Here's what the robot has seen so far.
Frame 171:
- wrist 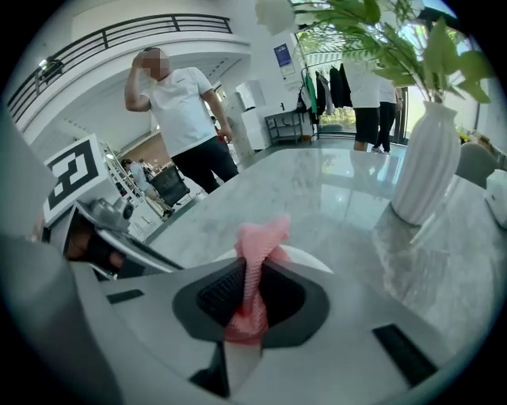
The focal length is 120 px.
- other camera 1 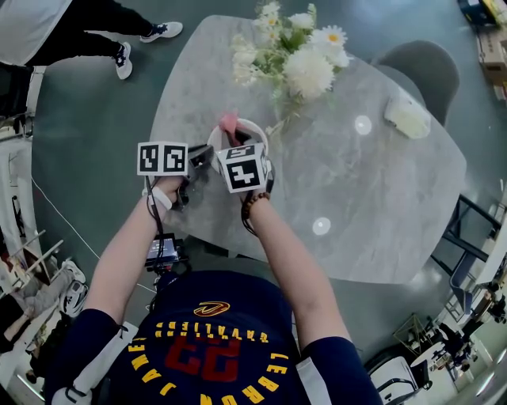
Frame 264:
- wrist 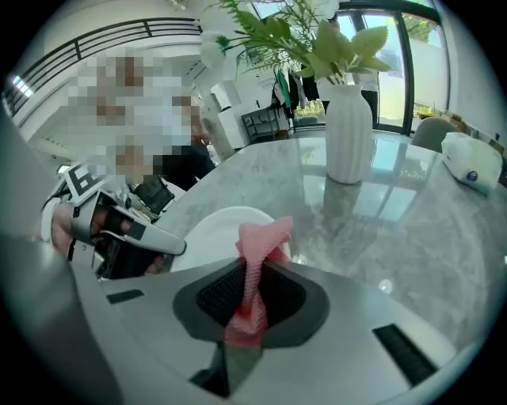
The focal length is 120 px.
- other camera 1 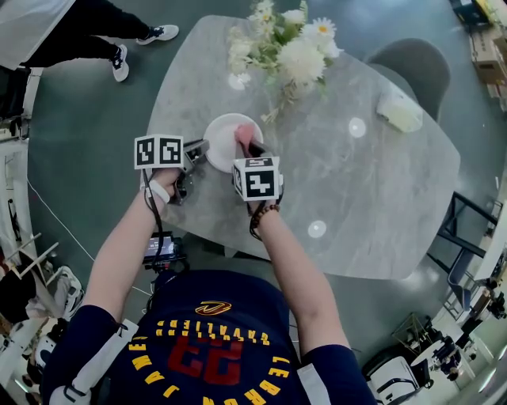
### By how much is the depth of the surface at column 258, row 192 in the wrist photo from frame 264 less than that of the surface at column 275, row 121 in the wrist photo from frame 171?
2.35 m

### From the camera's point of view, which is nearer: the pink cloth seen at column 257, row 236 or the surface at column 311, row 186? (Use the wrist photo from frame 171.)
The pink cloth seen at column 257, row 236

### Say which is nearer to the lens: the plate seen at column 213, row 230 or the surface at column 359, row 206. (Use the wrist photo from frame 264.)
The surface at column 359, row 206

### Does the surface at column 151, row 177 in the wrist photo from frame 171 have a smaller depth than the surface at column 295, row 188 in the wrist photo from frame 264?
No

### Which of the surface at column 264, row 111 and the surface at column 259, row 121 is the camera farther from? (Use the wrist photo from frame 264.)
The surface at column 259, row 121

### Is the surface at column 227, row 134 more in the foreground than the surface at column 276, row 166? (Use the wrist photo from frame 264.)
No

